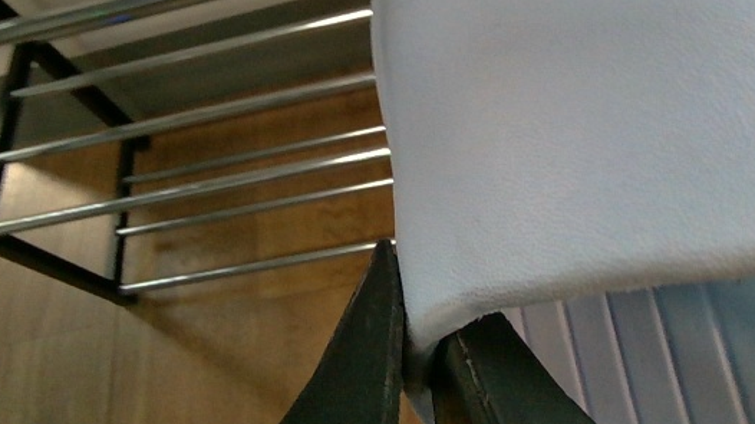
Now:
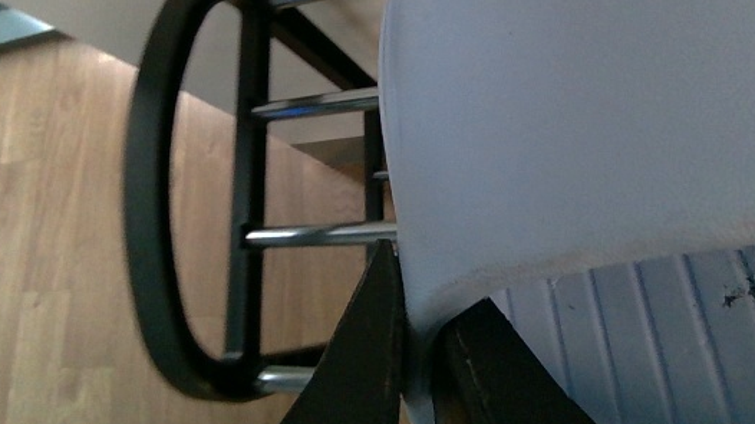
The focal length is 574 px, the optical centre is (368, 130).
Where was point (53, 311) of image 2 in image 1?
out of view
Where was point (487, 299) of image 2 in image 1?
on the gripper
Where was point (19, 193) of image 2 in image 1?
out of view
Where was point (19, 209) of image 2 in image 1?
out of view
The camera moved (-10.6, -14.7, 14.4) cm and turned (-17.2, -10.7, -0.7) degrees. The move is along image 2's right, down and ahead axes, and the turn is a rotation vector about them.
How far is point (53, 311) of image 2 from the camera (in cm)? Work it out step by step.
In image 1: out of view, so can't triangulate
Depth by eye: about 96.0 cm
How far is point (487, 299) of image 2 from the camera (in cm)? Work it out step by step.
In image 1: it moves with the camera, so can't triangulate
Depth by eye: about 7.5 cm
